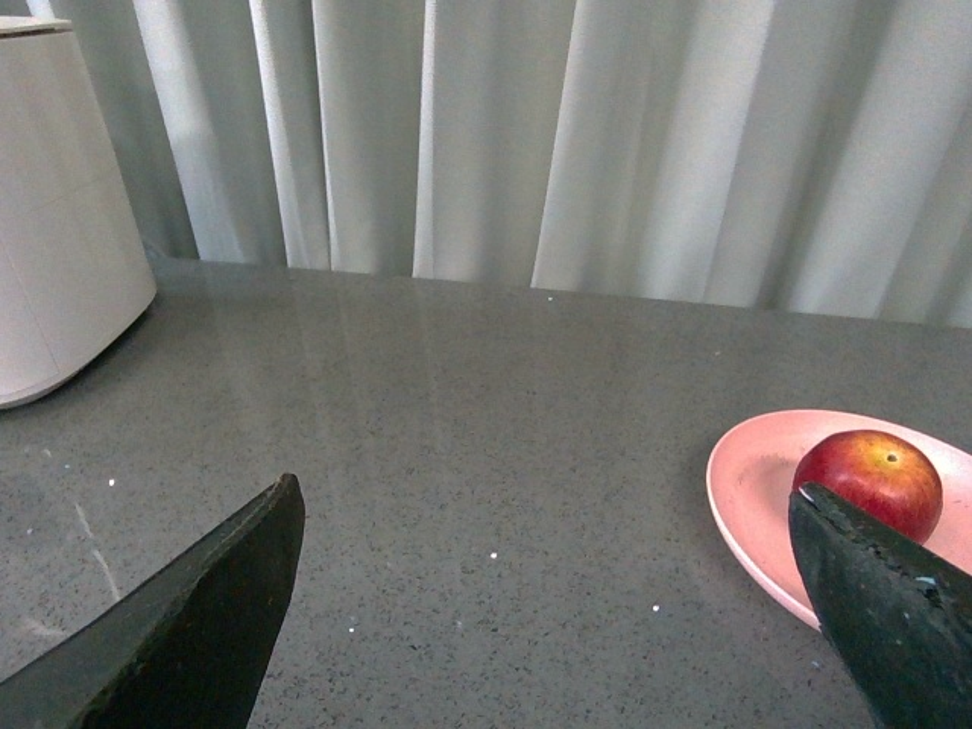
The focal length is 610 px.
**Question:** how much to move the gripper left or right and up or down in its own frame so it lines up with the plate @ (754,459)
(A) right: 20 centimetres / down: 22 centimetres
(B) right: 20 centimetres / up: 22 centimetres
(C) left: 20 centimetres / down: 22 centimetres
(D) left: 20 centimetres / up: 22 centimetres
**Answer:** A

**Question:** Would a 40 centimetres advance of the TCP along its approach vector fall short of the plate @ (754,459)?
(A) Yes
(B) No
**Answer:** B

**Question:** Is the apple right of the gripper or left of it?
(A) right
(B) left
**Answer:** A

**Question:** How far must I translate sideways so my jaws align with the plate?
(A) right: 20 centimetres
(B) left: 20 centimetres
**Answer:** A

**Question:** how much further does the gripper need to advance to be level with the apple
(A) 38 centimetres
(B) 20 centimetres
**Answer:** B

